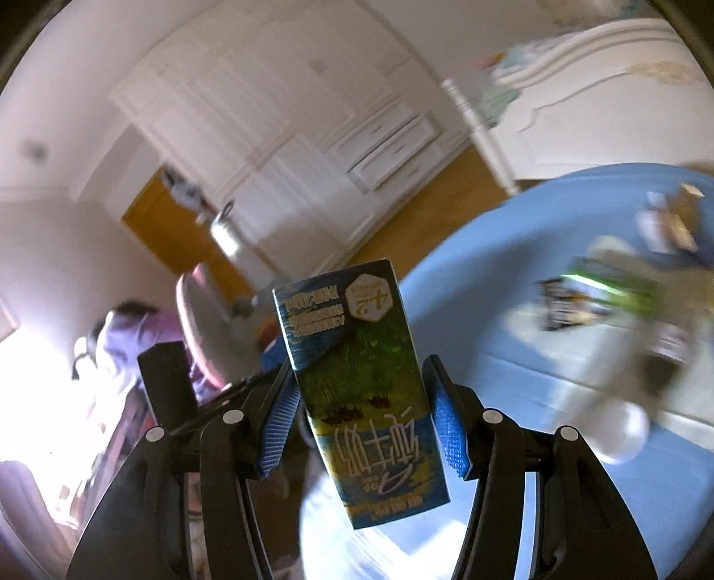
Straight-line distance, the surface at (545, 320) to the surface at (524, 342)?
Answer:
1 inch
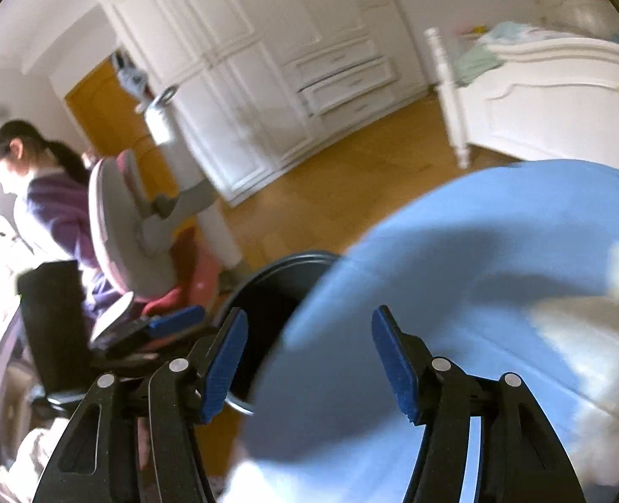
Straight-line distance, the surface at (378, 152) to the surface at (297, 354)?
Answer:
64 inches
